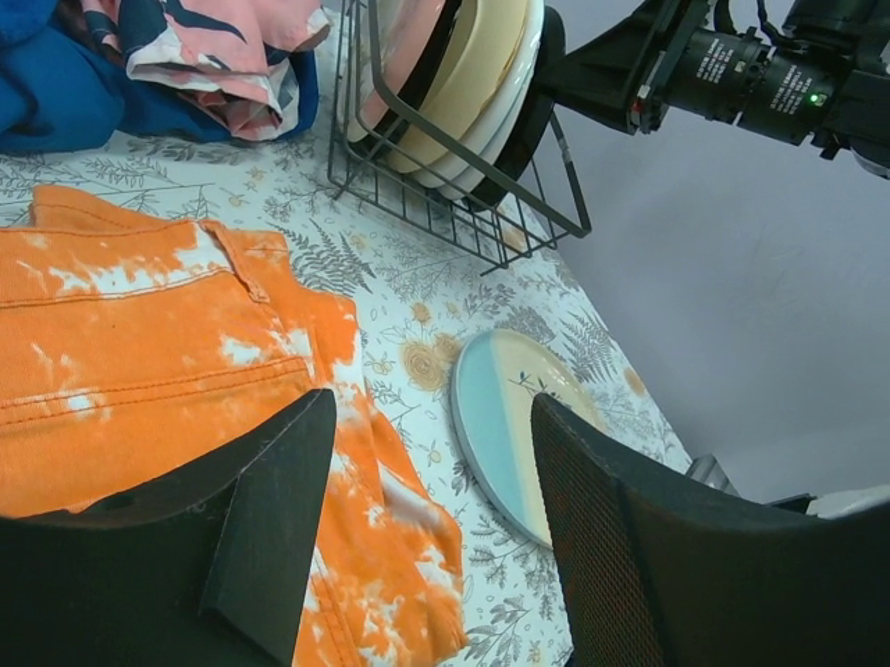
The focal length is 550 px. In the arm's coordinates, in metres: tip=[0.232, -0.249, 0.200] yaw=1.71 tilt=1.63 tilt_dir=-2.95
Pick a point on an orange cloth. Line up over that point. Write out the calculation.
Orange cloth: pixel (159, 336)
Spot straight below the gripper: (179, 584)
Offset right in the picture: about -0.058 m
Offset up in the picture: about 0.091 m
Picture right, in the arm's axes = (cos(yaw), sin(yaw)) = (cos(1.71), sin(1.71)) = (-0.139, 0.990)
Picture up, in the arm's axes = (-sin(yaw), cos(yaw)) = (-0.990, -0.139)
Move = offset right * picture right + offset up * picture up = -0.058 * (-0.139, 0.990) + 0.091 * (-0.990, -0.139) = (-0.082, -0.070) m
Goal = tip + move = (0.232, -0.249) + (-0.082, -0.070) = (0.150, -0.319) m
Length of the move = sqrt((-0.082)^2 + (-0.070)^2) = 0.108 m
Lined up already (within 0.02 m)? 0.108 >= 0.02, so no
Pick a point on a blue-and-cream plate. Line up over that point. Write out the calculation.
Blue-and-cream plate: pixel (502, 368)
Spot straight below the gripper: (179, 584)
Offset right in the picture: about 0.211 m
Offset up in the picture: about 0.236 m
Picture right, in the arm's axes = (cos(yaw), sin(yaw)) = (cos(1.71), sin(1.71)) = (-0.139, 0.990)
Picture up, in the arm's axes = (-sin(yaw), cos(yaw)) = (-0.990, -0.139)
Move = offset right * picture right + offset up * picture up = 0.211 * (-0.139, 0.990) + 0.236 * (-0.990, -0.139) = (-0.263, 0.176) m
Goal = tip + move = (0.232, -0.249) + (-0.263, 0.176) = (-0.031, -0.073) m
Length of the move = sqrt((-0.263)^2 + 0.176^2) = 0.316 m
Lined up already (within 0.02 m)? 0.316 >= 0.02, so no
